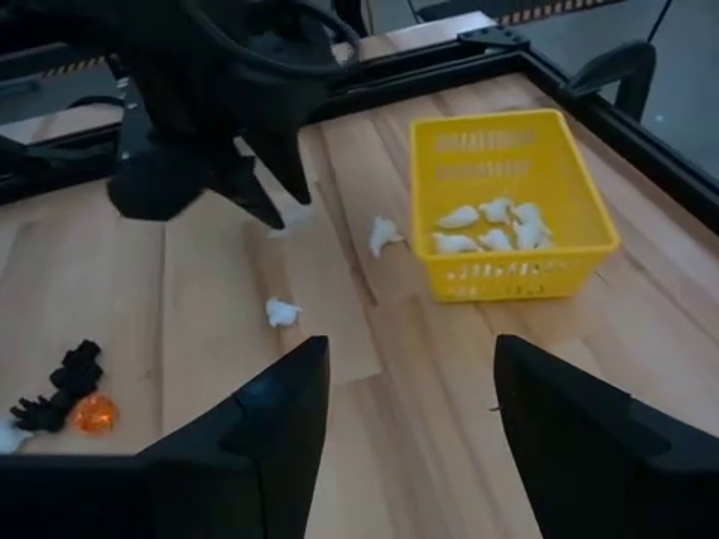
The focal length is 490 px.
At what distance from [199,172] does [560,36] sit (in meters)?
2.592

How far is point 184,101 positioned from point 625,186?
0.327 meters

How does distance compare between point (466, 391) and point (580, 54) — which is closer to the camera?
point (466, 391)

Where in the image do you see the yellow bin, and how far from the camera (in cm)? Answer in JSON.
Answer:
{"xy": [514, 208], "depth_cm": 36.2}

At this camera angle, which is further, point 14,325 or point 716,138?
point 716,138

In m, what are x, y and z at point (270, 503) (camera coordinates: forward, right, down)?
(0.064, -0.012, 0.031)

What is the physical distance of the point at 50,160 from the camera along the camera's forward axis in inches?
18.08

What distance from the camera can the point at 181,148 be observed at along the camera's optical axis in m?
0.294

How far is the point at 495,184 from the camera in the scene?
1.278 feet

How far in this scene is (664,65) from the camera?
207.5cm

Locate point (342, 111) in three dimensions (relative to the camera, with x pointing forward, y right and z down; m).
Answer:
(0.506, -0.018, -0.164)

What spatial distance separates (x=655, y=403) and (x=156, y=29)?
30.9 cm

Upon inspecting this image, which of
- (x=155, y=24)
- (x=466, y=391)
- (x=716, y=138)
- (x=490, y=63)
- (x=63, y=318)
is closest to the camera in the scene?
(x=155, y=24)

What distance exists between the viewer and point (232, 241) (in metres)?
0.393

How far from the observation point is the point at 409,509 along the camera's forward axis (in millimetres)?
237

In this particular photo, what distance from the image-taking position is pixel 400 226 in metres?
0.380

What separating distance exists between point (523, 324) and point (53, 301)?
34.4 cm

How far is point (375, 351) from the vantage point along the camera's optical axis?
11.99 inches
